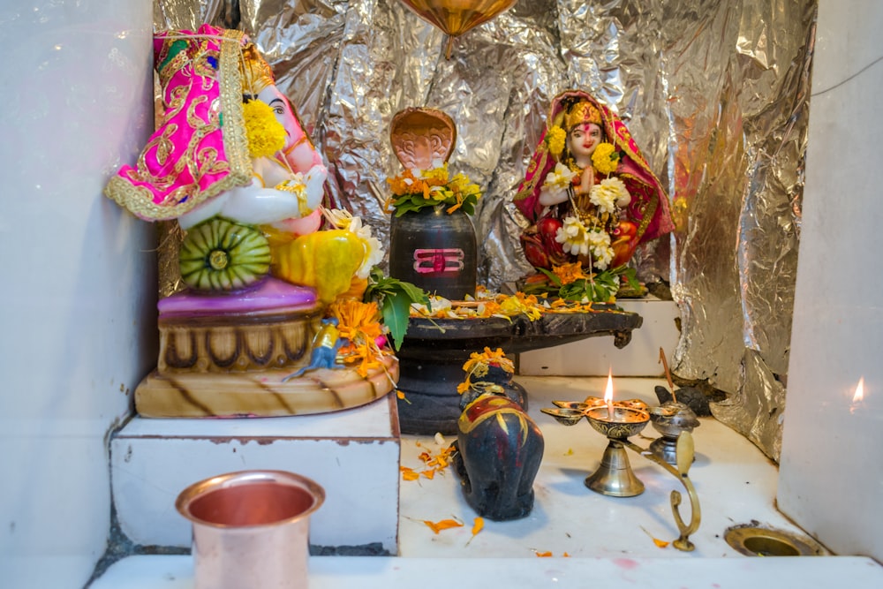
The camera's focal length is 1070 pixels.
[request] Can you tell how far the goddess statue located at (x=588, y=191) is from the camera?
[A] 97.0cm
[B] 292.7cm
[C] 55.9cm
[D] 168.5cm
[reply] [D] 168.5cm
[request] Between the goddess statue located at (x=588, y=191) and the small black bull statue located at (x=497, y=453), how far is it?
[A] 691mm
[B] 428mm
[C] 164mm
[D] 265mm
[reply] [A] 691mm
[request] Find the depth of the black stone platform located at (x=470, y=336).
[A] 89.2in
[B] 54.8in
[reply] [B] 54.8in
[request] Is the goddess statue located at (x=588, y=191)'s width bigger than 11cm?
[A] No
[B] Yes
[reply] [B] Yes
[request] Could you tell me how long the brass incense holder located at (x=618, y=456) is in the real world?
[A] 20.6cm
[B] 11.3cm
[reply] [A] 20.6cm
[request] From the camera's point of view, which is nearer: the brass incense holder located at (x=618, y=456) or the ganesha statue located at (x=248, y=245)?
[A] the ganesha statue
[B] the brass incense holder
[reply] [A] the ganesha statue
